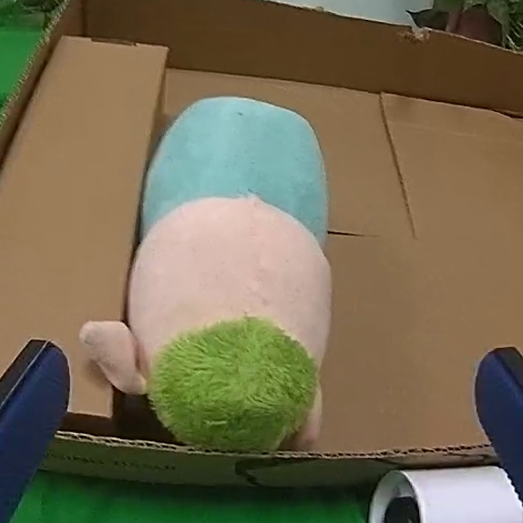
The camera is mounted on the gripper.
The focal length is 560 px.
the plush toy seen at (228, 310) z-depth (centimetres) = 21.0
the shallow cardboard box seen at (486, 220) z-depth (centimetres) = 41.9
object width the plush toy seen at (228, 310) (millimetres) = 86
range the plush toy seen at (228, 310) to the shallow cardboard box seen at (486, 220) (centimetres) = 28.1
